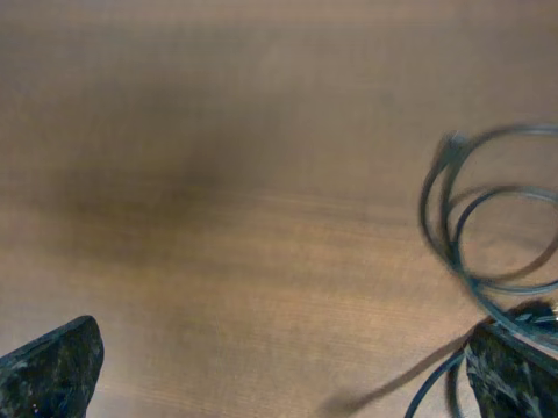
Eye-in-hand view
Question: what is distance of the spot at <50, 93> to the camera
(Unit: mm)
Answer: about 493 millimetres

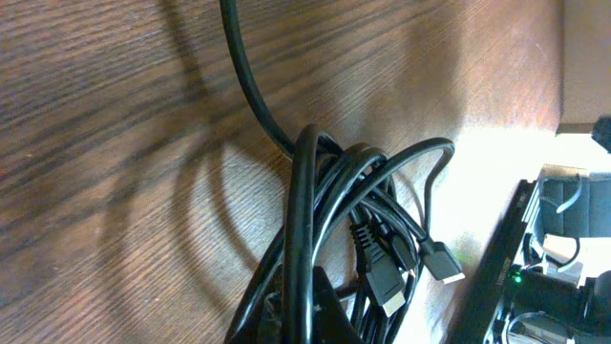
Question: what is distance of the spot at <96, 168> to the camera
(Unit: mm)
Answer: about 104 millimetres

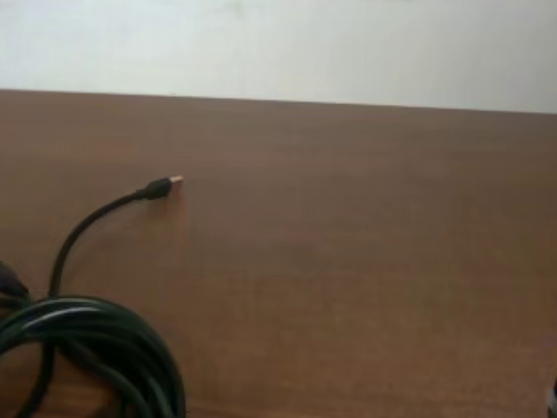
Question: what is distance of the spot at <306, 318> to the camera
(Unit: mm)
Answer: about 350 millimetres

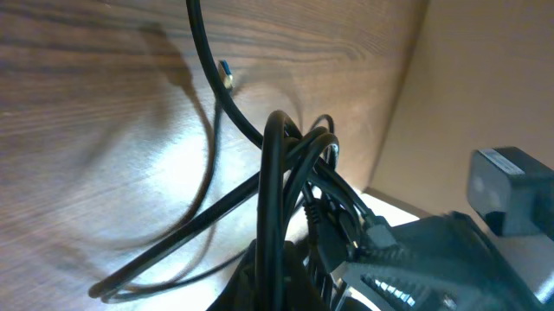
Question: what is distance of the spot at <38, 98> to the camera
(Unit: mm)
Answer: about 123 millimetres

